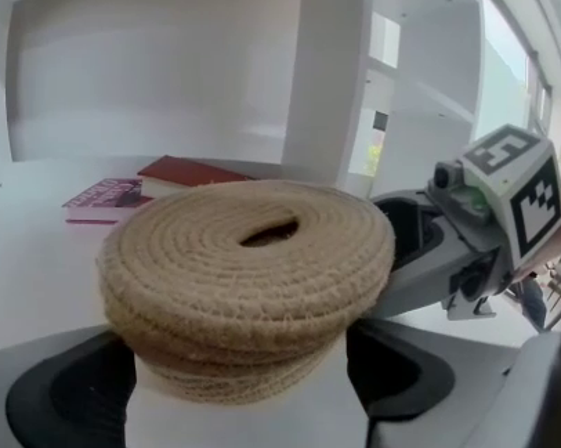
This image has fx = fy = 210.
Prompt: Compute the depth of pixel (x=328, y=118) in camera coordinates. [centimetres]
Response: ~27.3 cm

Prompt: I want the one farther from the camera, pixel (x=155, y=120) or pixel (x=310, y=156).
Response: pixel (x=155, y=120)

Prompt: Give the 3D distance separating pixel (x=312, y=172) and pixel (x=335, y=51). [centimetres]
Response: ~17.6 cm

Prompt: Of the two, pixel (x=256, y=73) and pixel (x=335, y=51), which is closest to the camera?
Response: pixel (x=335, y=51)

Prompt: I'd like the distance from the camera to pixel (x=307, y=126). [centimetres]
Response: ~33.3 cm

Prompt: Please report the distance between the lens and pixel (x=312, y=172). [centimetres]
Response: ~32.1 cm

